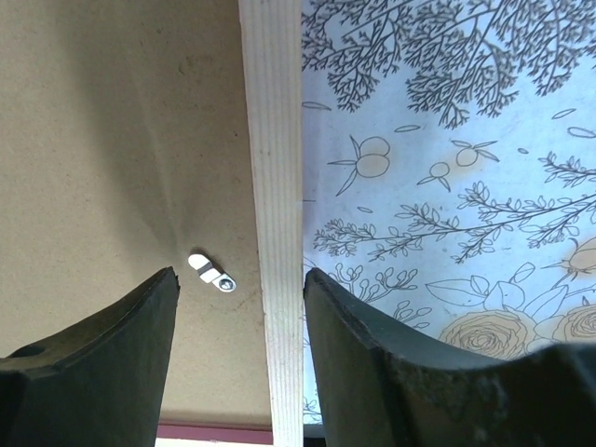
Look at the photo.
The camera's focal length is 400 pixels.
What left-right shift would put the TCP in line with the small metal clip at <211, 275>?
0.4 inches left.
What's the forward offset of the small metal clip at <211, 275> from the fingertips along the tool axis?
0.3 inches.
